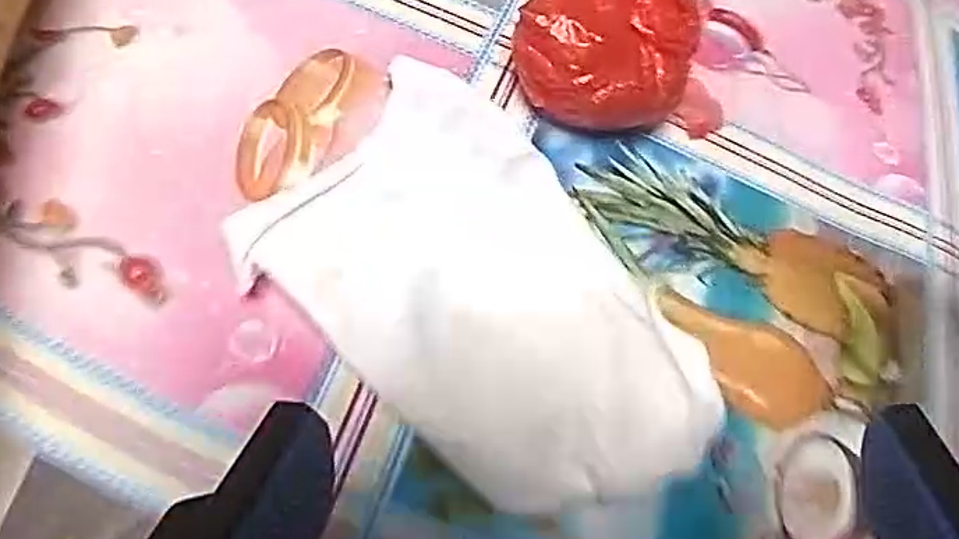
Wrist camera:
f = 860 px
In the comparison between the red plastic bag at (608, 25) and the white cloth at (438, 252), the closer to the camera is the white cloth.
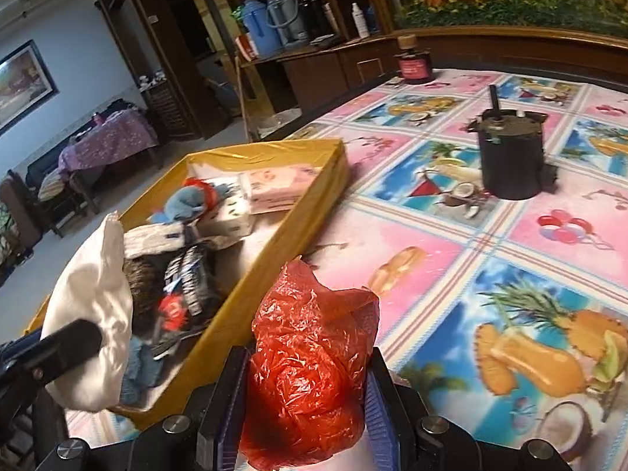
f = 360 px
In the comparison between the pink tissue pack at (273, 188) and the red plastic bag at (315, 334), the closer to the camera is the red plastic bag.
